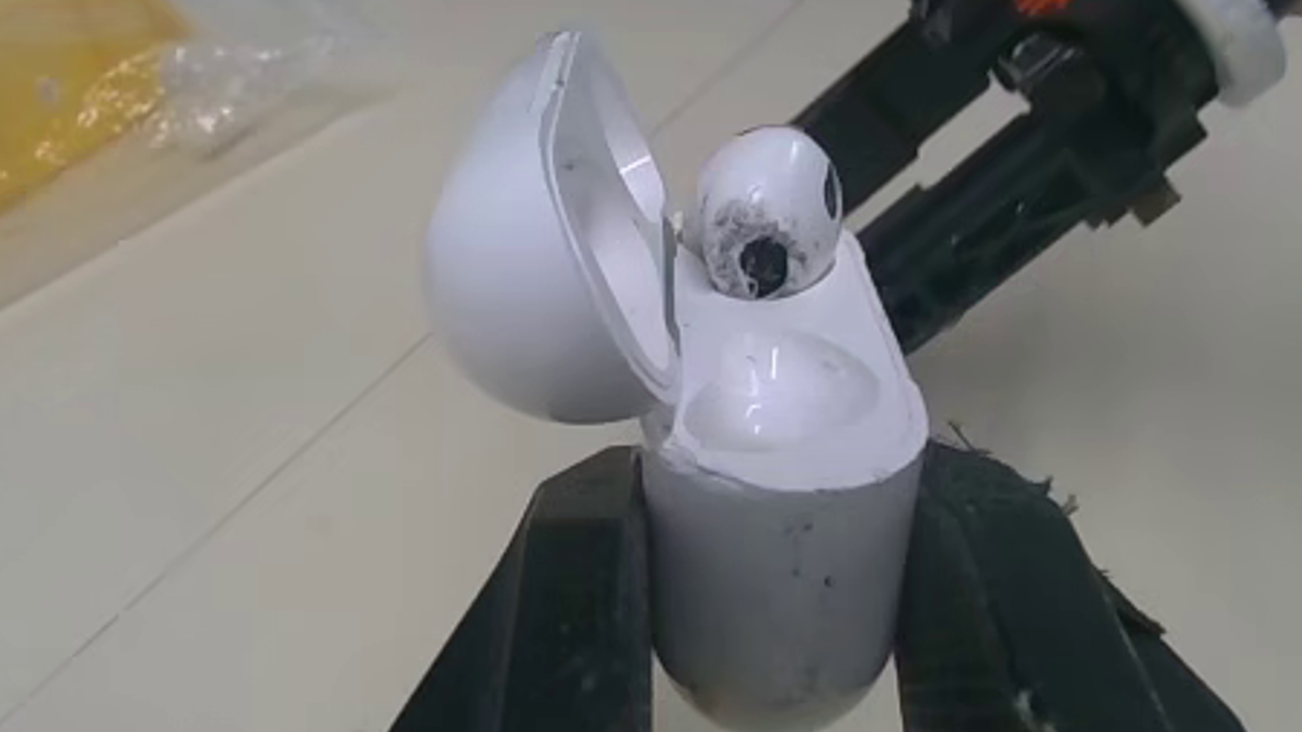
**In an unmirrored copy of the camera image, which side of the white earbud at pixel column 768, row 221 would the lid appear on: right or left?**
Left.

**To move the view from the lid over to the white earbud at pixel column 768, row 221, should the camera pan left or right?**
Right.

